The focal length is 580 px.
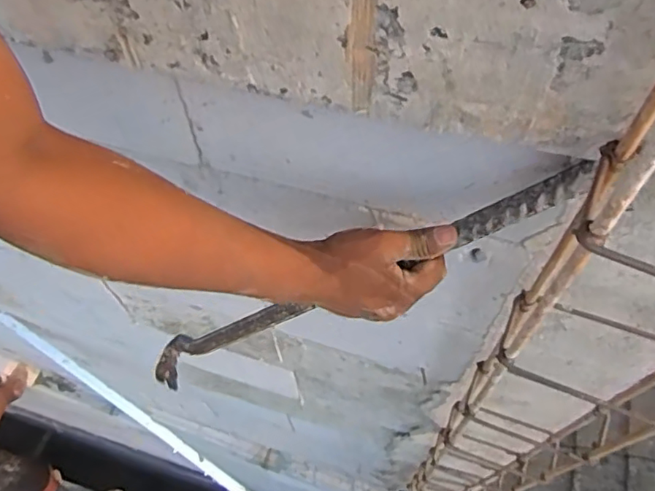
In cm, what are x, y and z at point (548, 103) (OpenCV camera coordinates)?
(11.9, -7.7, 31.4)

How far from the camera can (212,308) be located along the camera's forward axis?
93.5 centimetres

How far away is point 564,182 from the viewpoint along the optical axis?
1.227ft

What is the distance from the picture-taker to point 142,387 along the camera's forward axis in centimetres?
163.9

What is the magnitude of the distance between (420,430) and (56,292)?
75.2 cm

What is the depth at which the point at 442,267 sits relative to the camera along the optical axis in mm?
449

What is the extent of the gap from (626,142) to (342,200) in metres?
0.26

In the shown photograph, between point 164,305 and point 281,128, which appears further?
point 164,305

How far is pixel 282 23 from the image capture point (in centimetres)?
32.4

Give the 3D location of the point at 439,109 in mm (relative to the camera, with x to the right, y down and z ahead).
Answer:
(66, -80, 342)

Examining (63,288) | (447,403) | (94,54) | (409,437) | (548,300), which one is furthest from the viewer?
(409,437)

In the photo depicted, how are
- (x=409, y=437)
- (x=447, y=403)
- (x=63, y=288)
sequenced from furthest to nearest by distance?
(x=409, y=437), (x=63, y=288), (x=447, y=403)

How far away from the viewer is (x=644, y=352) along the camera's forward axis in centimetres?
59.2

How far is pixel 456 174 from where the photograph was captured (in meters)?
0.44

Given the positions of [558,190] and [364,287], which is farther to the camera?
[364,287]

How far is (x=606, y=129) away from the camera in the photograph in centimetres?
31.9

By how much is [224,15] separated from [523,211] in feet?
0.75

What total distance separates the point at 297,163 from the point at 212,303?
1.593 feet

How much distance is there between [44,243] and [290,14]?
0.583ft

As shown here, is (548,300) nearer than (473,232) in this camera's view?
Yes

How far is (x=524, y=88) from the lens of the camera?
1.018ft

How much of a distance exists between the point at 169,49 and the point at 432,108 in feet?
0.57

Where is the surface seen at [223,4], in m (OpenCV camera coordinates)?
(-0.058, -0.136, 0.324)
